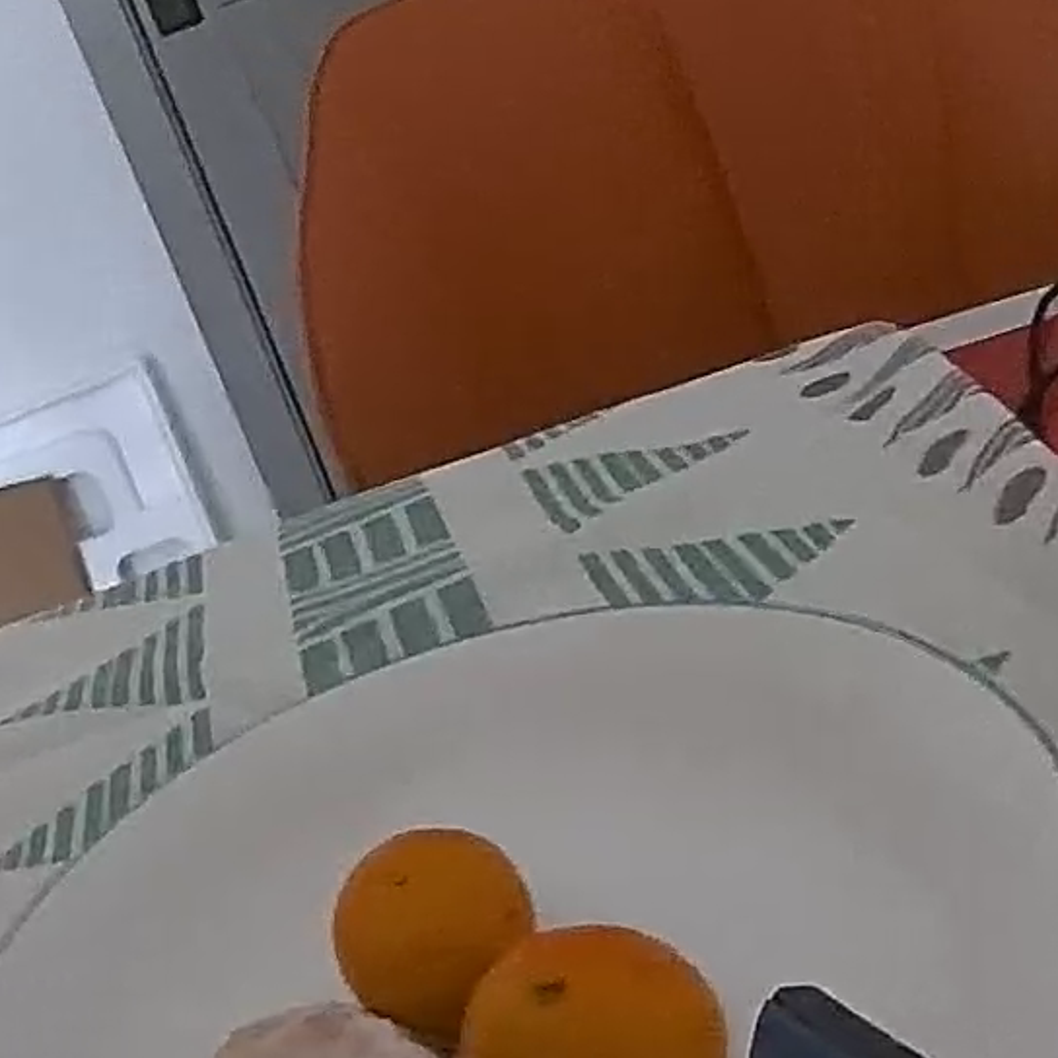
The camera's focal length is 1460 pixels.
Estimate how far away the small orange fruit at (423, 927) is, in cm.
26.1
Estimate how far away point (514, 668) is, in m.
0.315
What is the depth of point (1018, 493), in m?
0.335
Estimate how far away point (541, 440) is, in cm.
50.9
